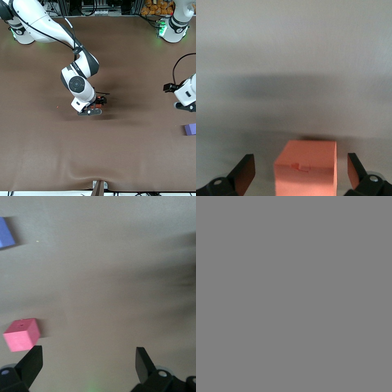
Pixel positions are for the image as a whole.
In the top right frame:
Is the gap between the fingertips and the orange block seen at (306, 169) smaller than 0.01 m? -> No.
